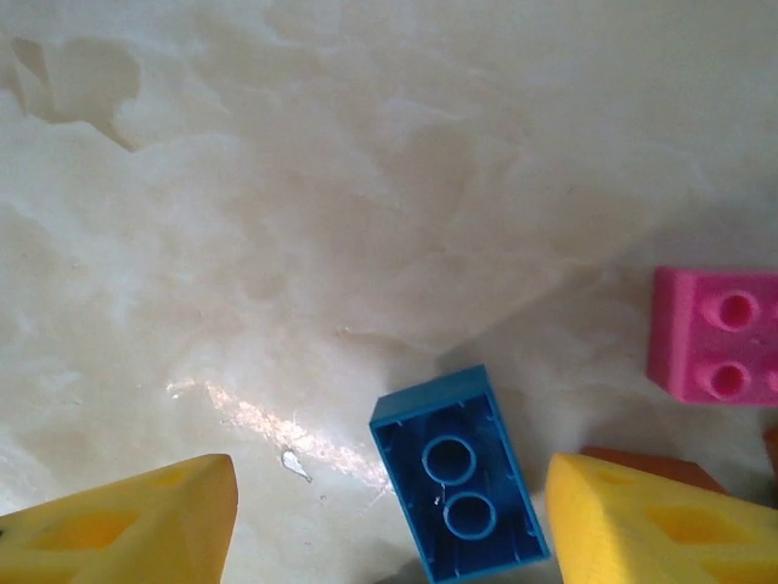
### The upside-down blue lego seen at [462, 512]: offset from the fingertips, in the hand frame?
0.7 inches right; 1.3 inches down; 0.8 inches forward.

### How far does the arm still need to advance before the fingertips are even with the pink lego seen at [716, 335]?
Around 1.0 inches.

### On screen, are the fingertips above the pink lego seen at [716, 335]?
No.

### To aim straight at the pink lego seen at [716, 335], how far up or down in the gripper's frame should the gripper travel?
0.7 inches up.

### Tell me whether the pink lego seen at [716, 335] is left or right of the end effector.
Right.

